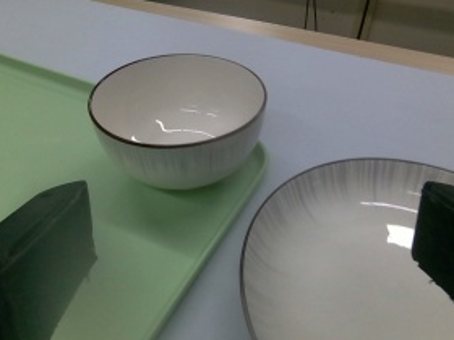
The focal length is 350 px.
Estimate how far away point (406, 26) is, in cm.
134.3
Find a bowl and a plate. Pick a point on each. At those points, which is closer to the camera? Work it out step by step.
Bowl: pixel (179, 123), depth ≈ 28.9 cm
Plate: pixel (357, 251), depth ≈ 21.3 cm
Compare the depths: 21.3 < 28.9
Answer: plate
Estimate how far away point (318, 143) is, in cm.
29.8
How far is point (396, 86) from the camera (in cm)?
37.0
